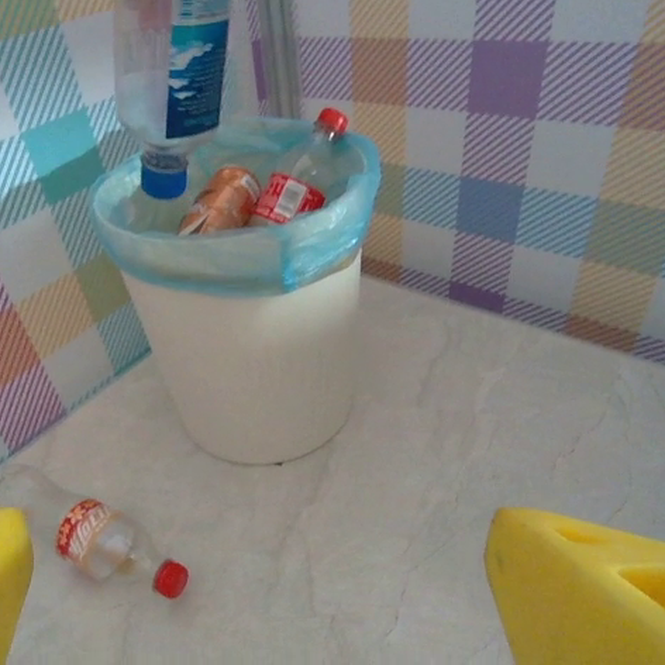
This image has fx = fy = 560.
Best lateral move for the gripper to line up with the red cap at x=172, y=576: left.
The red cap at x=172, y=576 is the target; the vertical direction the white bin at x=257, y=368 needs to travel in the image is down.
